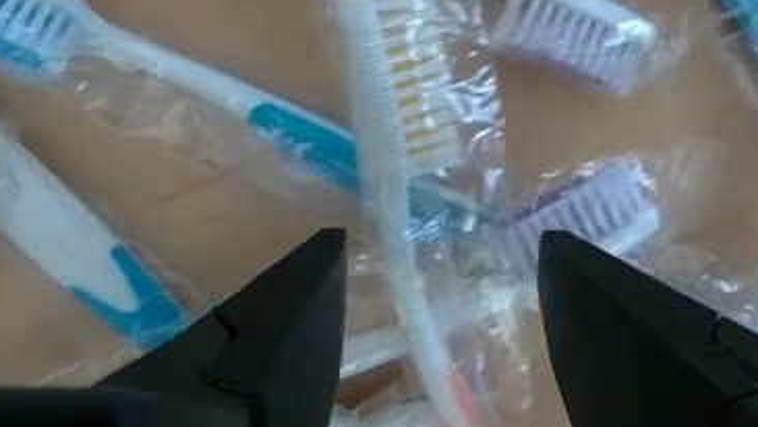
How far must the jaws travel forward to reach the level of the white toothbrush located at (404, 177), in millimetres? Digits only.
8
